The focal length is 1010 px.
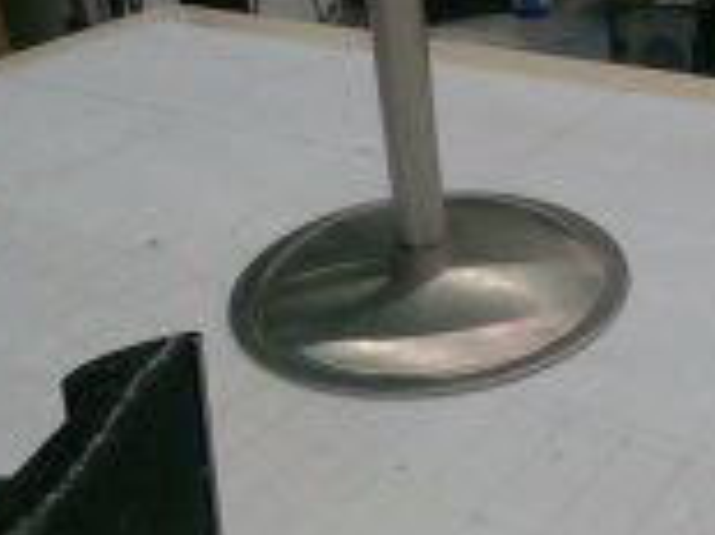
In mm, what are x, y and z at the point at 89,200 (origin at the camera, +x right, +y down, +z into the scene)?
(-123, -30, 490)

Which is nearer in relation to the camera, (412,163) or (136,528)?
(136,528)

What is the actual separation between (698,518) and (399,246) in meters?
0.169

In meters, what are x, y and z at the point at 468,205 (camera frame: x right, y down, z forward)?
(0.047, -0.025, 0.415)

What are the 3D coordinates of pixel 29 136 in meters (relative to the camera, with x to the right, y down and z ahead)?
(-0.178, -0.071, 0.584)

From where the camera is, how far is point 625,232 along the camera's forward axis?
0.392 metres

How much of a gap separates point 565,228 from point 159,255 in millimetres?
167

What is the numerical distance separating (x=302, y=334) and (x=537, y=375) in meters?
0.084

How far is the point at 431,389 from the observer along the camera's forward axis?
0.313 meters

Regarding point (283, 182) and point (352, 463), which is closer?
point (352, 463)

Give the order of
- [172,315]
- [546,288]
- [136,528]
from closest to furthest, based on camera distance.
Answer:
1. [136,528]
2. [546,288]
3. [172,315]

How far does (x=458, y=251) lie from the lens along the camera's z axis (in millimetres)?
371

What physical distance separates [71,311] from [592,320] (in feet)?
0.645

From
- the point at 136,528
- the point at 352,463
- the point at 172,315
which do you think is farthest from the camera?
the point at 172,315

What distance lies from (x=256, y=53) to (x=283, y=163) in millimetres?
194

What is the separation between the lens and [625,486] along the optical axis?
0.264m

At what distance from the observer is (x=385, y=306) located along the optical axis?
35.2 centimetres

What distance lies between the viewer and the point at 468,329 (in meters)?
0.334

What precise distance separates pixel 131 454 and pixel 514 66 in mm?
528

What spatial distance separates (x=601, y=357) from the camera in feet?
1.045

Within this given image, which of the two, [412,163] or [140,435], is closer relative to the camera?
[140,435]

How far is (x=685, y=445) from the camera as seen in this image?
275mm

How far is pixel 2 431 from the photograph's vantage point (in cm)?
33.0
